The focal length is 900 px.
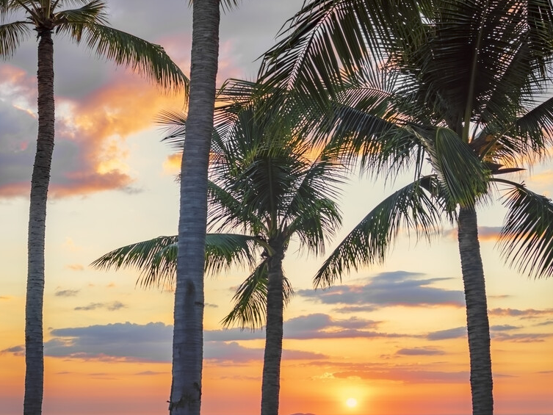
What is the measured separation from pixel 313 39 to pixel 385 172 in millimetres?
5382

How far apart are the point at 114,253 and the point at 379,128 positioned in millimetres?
9699

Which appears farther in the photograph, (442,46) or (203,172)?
(442,46)

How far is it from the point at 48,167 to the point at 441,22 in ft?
25.4

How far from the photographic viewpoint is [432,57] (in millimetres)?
13989

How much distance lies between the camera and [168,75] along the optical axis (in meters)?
17.9

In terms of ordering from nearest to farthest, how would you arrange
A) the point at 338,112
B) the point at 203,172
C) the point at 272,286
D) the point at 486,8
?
1. the point at 203,172
2. the point at 486,8
3. the point at 338,112
4. the point at 272,286

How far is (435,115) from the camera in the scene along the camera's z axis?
14906mm

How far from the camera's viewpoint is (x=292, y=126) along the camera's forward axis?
11.6 metres

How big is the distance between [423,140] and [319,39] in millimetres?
3464

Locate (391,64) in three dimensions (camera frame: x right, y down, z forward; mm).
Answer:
(1905, -2366, 14751)

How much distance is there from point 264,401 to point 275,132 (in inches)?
444

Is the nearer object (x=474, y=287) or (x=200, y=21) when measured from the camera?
(x=200, y=21)

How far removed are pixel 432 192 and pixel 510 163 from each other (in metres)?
1.56

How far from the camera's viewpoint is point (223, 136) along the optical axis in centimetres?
2091

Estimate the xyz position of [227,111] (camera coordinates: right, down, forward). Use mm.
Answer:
(-722, -1413, 13131)

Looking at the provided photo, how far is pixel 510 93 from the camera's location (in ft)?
45.7

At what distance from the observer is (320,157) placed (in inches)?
821

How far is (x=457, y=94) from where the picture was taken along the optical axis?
14.4 m

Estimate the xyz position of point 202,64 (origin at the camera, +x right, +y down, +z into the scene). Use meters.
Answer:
(-0.79, -1.53, 9.51)

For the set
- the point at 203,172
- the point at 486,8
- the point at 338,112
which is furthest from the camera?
the point at 338,112

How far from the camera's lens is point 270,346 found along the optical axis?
21526mm

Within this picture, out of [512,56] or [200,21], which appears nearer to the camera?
[200,21]
